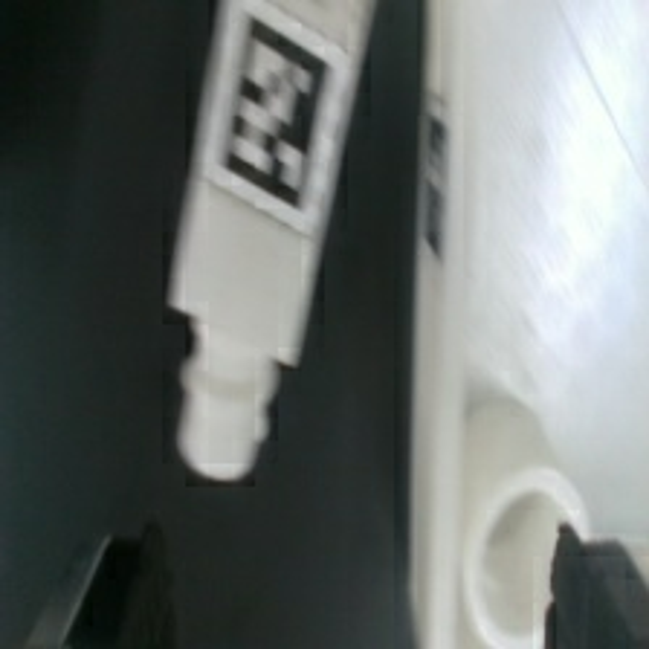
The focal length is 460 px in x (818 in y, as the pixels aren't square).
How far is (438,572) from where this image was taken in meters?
0.135

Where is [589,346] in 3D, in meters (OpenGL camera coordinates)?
(0.082, -0.005, -0.145)

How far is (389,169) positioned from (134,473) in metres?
0.098

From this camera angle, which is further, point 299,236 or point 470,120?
point 470,120

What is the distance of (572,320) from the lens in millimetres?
143

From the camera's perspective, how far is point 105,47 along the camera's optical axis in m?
0.129

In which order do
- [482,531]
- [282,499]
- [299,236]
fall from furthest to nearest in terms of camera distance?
[282,499]
[482,531]
[299,236]

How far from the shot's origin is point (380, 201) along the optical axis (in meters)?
0.137

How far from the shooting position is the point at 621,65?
0.431ft

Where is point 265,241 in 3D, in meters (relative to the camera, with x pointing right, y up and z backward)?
(-0.015, 0.010, -0.109)

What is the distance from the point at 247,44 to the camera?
0.102 metres

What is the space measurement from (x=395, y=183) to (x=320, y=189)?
0.037 m

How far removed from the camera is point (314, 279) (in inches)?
5.53

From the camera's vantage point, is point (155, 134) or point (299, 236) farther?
point (155, 134)

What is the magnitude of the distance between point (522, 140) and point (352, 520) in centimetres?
8.6

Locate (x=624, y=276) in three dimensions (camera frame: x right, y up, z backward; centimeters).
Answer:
(9.1, 0.7, -14.1)

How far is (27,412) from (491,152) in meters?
0.150

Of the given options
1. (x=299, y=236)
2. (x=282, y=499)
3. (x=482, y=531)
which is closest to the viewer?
(x=299, y=236)

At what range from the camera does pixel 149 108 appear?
13.2 centimetres

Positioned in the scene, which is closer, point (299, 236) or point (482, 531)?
point (299, 236)

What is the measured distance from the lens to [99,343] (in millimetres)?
142

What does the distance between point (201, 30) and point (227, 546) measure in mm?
92

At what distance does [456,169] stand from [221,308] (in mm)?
67
